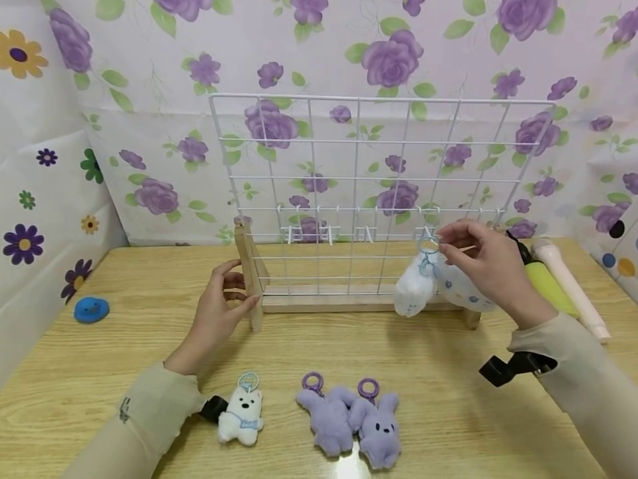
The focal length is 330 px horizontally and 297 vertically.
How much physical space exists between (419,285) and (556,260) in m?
0.373

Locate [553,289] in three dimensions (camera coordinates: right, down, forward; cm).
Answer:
(40.8, 9.7, 53.9)

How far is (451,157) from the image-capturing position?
573mm

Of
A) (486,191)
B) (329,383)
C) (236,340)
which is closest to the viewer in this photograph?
(329,383)

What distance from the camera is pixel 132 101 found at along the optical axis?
0.501m

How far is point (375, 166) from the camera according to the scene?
593 mm

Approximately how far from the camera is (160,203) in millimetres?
631

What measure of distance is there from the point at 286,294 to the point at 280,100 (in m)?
0.346

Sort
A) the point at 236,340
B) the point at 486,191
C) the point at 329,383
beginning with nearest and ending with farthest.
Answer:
the point at 329,383, the point at 236,340, the point at 486,191

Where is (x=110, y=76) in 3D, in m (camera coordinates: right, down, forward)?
(-0.292, -0.254, 0.483)

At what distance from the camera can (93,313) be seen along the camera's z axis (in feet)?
1.809

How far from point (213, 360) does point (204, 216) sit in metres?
0.303

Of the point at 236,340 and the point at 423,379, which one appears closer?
the point at 423,379

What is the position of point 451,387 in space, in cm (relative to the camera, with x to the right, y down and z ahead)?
(18.8, 23.3, 45.1)

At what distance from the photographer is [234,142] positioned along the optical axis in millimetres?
556

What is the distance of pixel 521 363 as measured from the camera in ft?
1.024

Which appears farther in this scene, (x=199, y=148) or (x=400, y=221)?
(x=400, y=221)

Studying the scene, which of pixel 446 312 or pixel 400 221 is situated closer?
pixel 446 312

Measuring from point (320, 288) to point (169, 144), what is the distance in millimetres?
360

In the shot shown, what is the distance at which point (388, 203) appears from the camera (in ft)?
2.113

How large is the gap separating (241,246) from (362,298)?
225 millimetres

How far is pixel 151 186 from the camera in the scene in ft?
1.999

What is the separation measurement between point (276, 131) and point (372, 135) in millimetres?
162
